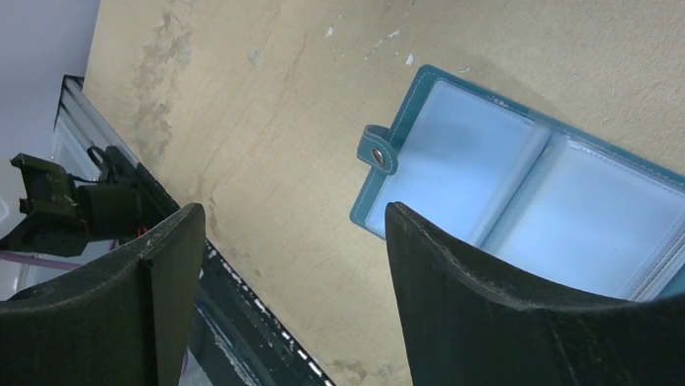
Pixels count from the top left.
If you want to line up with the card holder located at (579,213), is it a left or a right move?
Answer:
Right, judging by the image.
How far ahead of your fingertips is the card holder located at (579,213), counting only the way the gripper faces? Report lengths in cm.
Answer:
Around 2.6 cm to go.
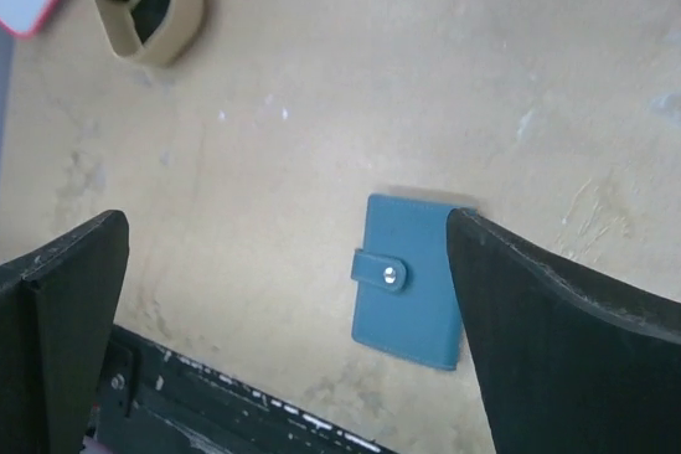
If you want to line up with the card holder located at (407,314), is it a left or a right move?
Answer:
Right, judging by the image.
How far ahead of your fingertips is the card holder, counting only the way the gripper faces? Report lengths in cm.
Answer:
Around 6.3 cm to go.
